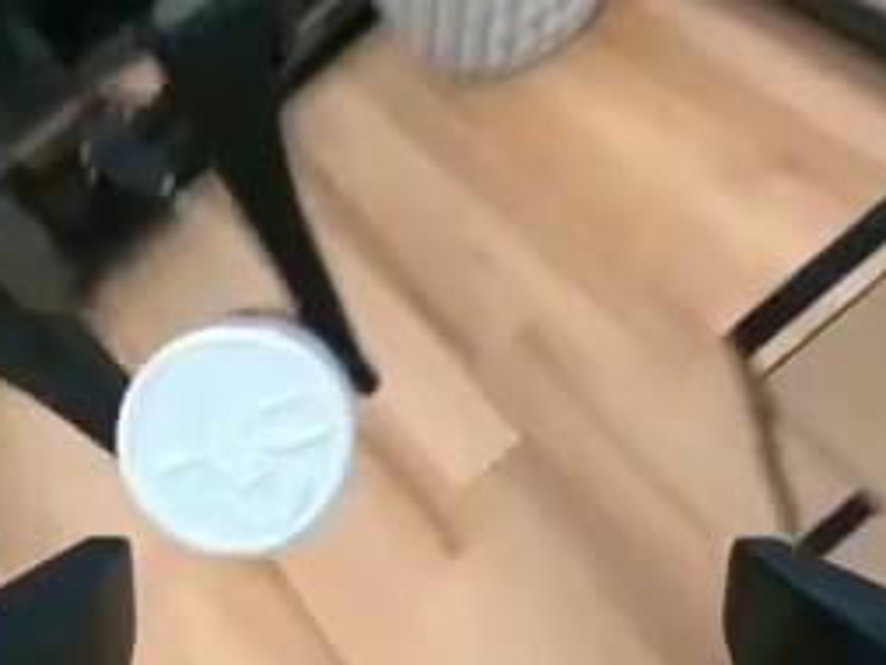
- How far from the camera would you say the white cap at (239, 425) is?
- The white cap at (239, 425) sits about 182 mm away.
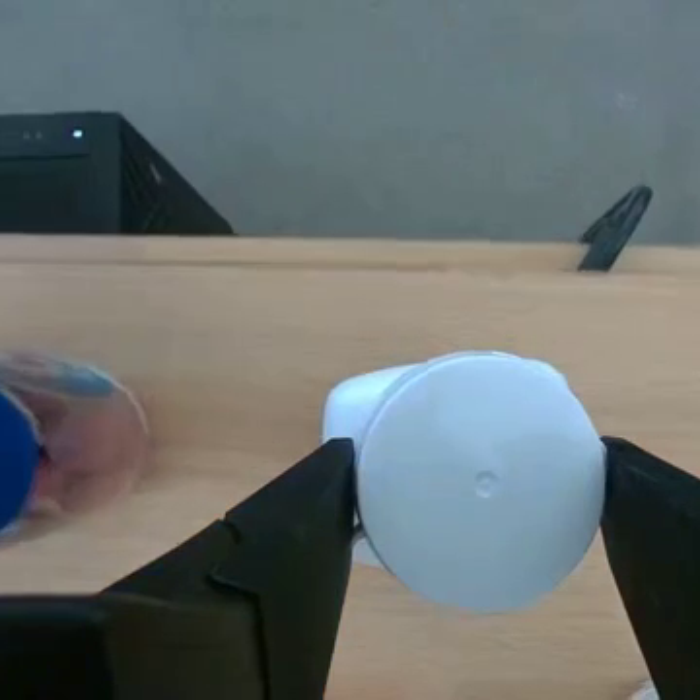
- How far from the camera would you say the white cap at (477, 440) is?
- The white cap at (477, 440) sits about 99 mm away.
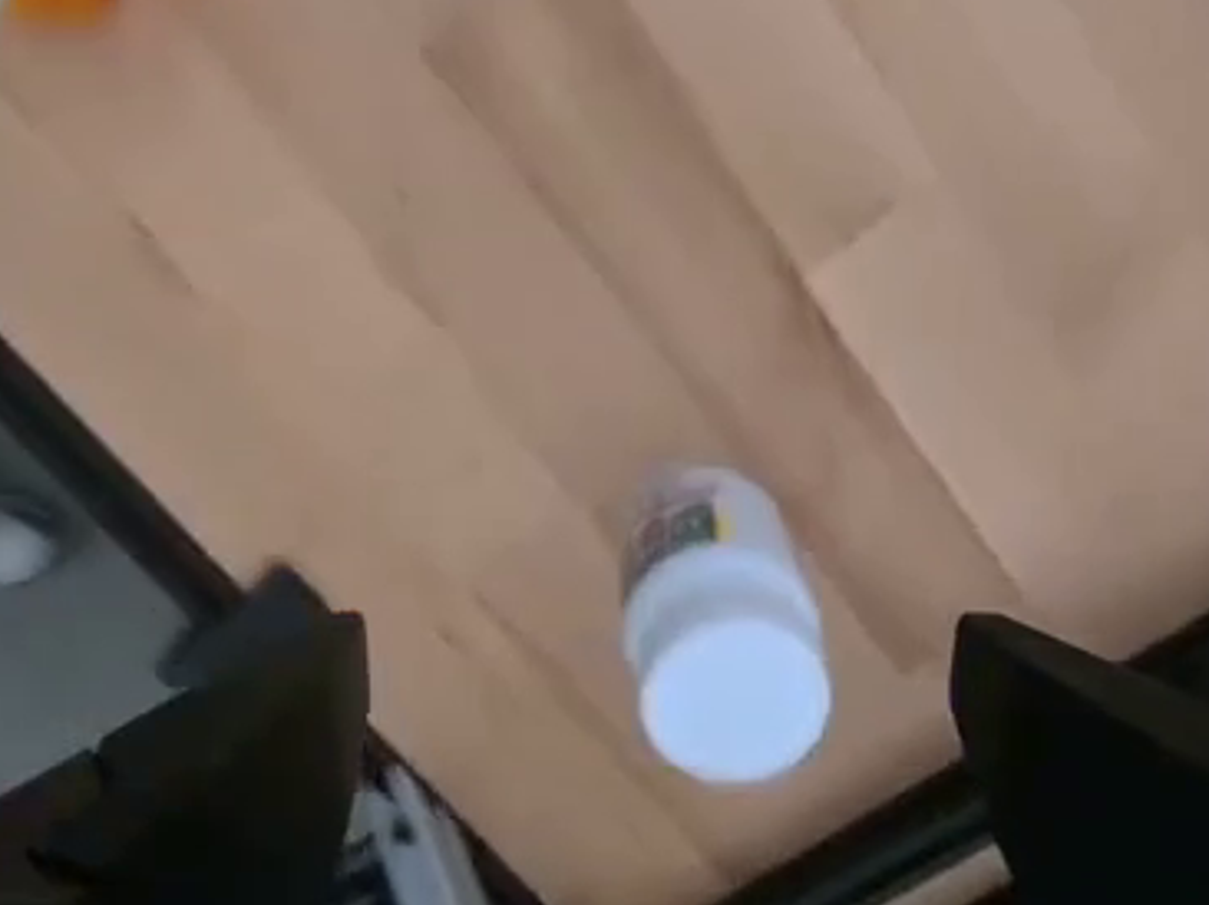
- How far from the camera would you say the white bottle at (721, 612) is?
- The white bottle at (721, 612) sits about 243 mm away.
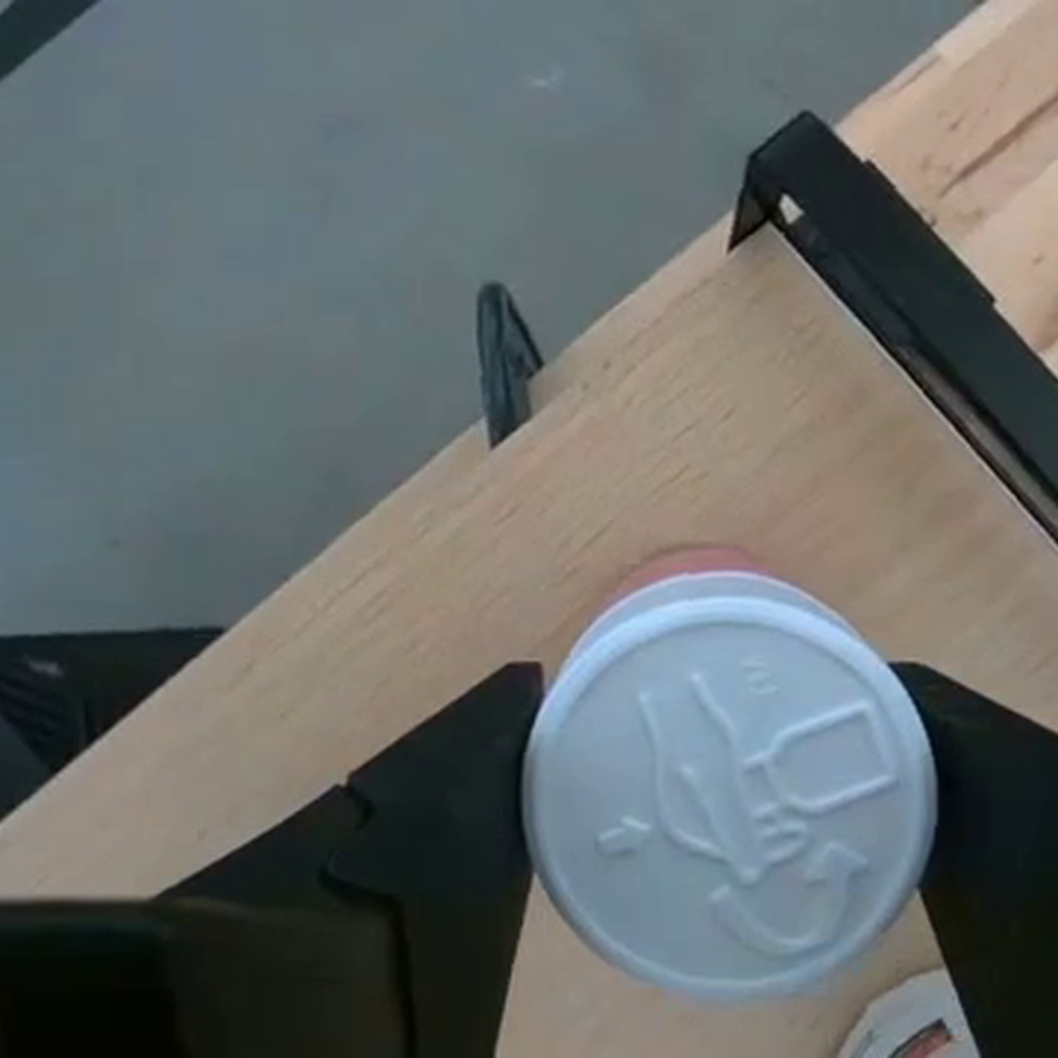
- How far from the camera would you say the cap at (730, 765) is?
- The cap at (730, 765) sits about 89 mm away.
